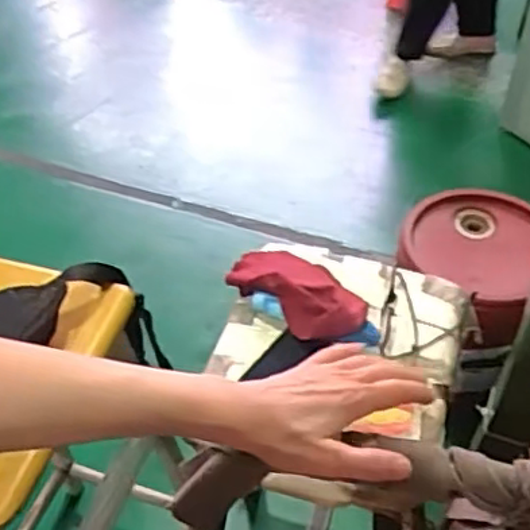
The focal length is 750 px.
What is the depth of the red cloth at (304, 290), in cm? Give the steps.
Opposite edges: (245, 253), (353, 335)
Physical size ~ 15.0 cm
Size in pixels = sqrt((353 - 245)**2 + (335 - 253)**2) = 136 px
Distance from the camera = focal length * physical size / size in pixels = 750 * 15.0 / 136 = 82.7 cm
